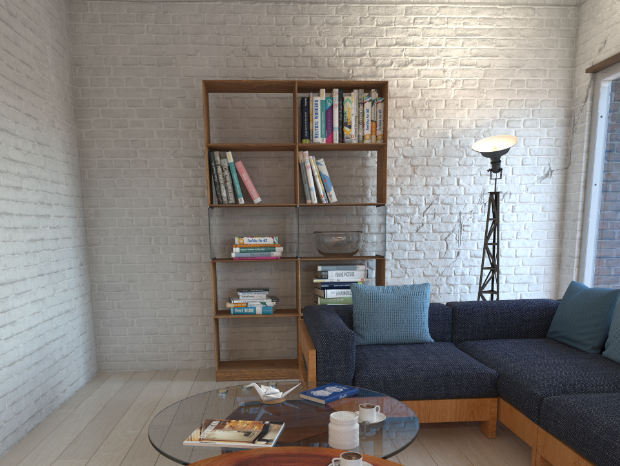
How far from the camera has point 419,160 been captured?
474 centimetres

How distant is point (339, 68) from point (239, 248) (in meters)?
1.62

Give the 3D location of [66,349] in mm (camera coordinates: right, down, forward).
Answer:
(-1714, 808, 3870)

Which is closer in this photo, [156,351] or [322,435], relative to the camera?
[322,435]

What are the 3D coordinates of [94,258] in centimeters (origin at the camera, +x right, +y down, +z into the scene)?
(-173, 21, 455)

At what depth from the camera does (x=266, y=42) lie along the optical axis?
4644mm

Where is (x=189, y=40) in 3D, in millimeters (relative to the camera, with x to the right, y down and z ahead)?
(-914, -1422, 4601)

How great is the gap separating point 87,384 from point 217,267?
1.37 metres

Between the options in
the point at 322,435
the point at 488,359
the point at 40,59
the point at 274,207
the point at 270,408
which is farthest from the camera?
the point at 274,207

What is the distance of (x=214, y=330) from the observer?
423 centimetres

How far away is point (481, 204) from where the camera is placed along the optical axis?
479 centimetres

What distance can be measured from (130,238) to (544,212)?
3.41 meters

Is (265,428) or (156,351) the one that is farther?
(156,351)

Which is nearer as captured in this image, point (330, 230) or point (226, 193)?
point (226, 193)

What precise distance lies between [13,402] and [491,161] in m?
3.90

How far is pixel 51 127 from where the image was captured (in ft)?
13.0

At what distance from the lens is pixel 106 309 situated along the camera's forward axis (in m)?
4.56

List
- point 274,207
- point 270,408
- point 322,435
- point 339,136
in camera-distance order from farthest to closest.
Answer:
point 274,207
point 339,136
point 270,408
point 322,435

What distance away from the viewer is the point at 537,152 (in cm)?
482

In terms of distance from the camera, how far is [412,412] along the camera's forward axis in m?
2.24

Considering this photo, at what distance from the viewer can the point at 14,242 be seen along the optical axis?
3.22m

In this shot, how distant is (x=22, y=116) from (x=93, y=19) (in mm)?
1356

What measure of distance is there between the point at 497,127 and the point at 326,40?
152cm
